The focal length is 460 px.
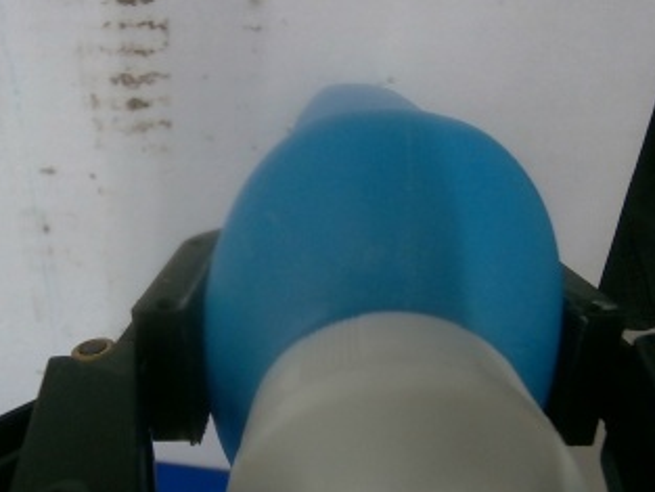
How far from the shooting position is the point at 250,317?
0.073 m

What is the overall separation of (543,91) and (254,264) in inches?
7.43

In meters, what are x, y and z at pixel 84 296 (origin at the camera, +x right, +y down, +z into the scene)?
(-0.136, 0.028, 0.248)

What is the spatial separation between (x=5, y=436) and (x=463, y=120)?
0.671ft

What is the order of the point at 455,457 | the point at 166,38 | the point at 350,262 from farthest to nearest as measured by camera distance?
the point at 166,38 > the point at 350,262 > the point at 455,457

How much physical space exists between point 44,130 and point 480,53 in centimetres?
20.9

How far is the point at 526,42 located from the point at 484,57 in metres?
0.018

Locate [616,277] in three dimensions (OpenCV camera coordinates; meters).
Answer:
(0.213, 0.023, 0.342)

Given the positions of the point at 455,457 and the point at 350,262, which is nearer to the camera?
the point at 455,457

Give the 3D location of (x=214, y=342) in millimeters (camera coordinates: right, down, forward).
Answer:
(-19, 17, 77)

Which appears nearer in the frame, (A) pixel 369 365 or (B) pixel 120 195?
(A) pixel 369 365

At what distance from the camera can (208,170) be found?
0.223 meters

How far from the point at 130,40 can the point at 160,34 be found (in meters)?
0.014

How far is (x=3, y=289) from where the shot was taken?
0.813 ft

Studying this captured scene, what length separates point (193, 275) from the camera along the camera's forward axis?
8.4 centimetres

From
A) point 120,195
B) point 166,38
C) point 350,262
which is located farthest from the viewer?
point 120,195

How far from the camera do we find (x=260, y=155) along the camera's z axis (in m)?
0.220

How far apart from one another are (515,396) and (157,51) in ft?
0.690

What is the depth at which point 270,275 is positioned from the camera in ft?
0.238

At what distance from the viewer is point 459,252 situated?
7.2 centimetres

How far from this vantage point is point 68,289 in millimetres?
247

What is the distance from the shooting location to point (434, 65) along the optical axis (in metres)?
0.206
